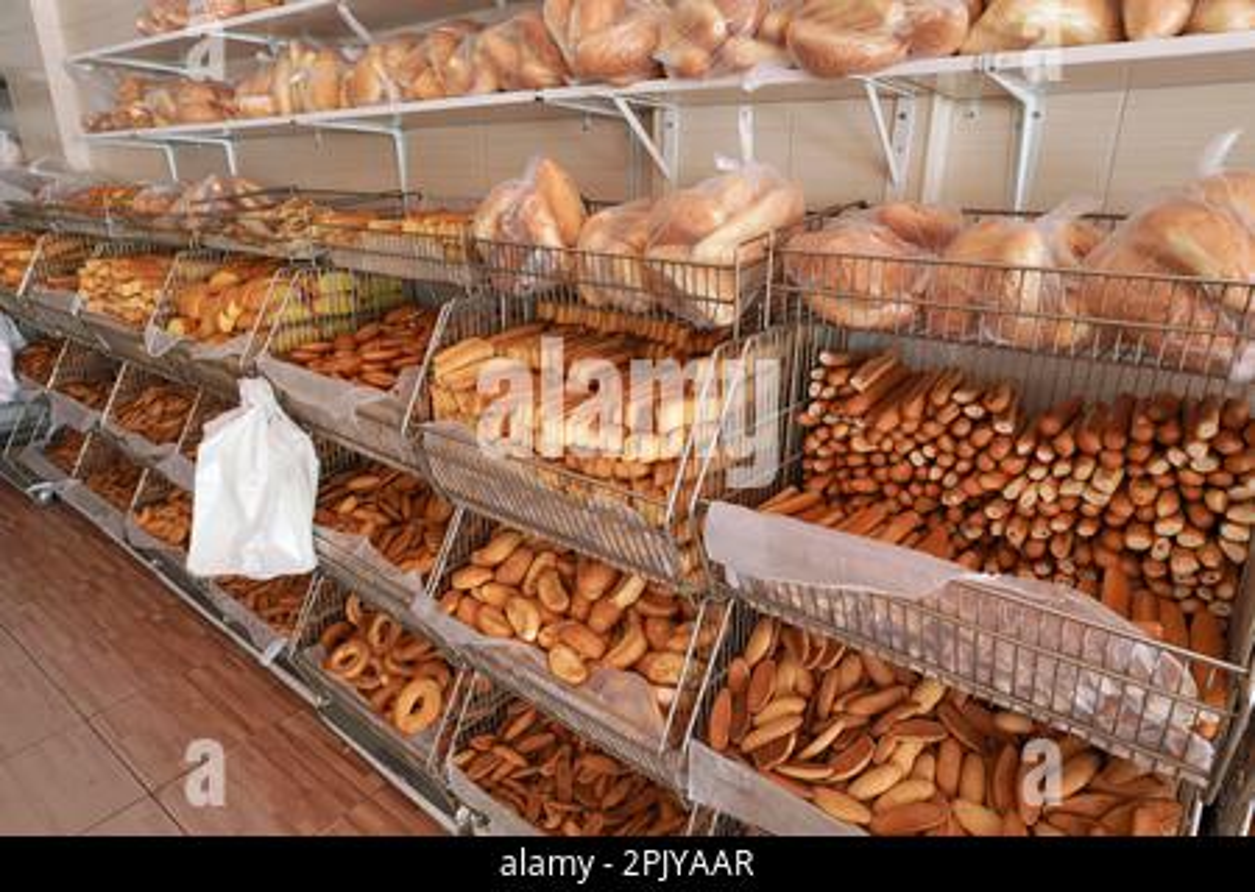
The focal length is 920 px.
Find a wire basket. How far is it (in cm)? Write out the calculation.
Position in the image: (773, 798)
Endpoints: (695, 742), (1192, 832)
Size in pixels = √((1192 − 695)² + (832 − 742)²) = 505 px
Physical size ≈ 73.4 cm
Distance from the camera = focal length × physical size / size in pixels = 920 × 73.4 / 505 = 133.7 cm
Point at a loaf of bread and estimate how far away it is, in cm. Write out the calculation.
Position in the image: (718, 241)
Endpoints: (667, 308), (773, 171)
Size in pixels = √((773 − 667)² + (308 − 171)²) = 173 px
Physical size ≈ 25.6 cm
Distance from the camera = focal length × physical size / size in pixels = 920 × 25.6 / 173 = 136.1 cm
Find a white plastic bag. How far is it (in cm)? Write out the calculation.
Position in the image: (255, 491)
Endpoints: (249, 575), (260, 380)
Size in pixels = √((260 − 249)² + (575 − 380)²) = 195 px
Physical size ≈ 44.7 cm
Distance from the camera = focal length × physical size / size in pixels = 920 × 44.7 / 195 = 210.9 cm
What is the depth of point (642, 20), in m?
1.467
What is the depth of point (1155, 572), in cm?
114.4
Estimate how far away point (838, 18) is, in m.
1.242
